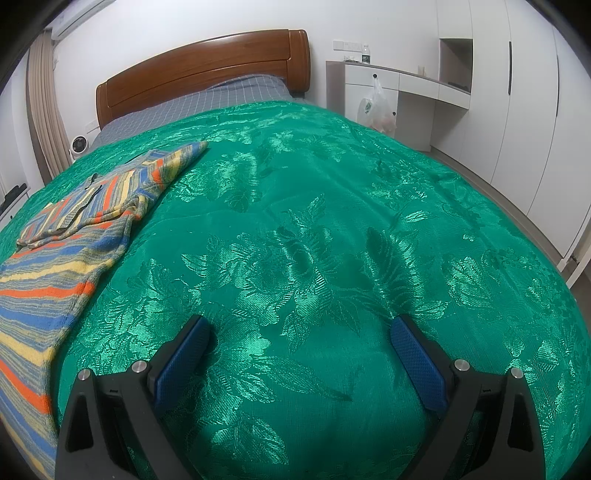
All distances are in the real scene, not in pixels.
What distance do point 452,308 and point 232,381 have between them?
4.11 inches

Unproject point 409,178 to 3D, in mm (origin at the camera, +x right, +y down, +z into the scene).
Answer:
(101, -67, 182)

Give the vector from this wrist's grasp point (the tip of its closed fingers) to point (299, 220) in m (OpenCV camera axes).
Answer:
(-0.001, -0.057, 0.021)

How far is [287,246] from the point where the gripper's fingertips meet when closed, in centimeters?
4.0

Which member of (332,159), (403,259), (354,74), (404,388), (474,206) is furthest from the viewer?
(354,74)

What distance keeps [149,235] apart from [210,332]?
0.102m

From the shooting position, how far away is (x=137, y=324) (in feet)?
0.296

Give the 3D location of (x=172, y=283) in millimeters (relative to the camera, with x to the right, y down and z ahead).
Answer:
(-70, 17, 111)

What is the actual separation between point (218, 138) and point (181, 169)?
0.454 ft

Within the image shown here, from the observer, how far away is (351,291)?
0.349 feet

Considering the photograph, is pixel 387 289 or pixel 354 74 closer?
pixel 387 289

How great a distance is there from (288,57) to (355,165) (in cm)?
166.0

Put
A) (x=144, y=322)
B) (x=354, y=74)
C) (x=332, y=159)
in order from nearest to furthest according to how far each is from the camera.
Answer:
1. (x=144, y=322)
2. (x=332, y=159)
3. (x=354, y=74)

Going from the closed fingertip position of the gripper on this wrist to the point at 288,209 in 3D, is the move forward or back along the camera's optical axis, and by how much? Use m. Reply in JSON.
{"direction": "forward", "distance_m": 0.031}

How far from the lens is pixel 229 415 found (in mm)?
65

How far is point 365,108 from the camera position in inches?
47.41

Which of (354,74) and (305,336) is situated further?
(354,74)

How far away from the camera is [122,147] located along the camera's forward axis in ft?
1.730

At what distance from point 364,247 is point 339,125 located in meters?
0.266

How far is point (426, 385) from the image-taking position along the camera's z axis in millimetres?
62

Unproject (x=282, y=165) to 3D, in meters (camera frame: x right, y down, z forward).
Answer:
(-0.016, -0.087, 0.217)

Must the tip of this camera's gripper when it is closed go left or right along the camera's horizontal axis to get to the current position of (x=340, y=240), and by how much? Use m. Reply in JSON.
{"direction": "right", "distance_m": 0.023}

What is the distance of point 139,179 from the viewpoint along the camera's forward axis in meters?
0.229

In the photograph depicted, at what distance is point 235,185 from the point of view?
19.7cm

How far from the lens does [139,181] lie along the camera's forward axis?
0.735 feet

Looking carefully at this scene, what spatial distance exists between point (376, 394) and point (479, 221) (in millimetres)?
142

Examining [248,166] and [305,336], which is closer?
[305,336]
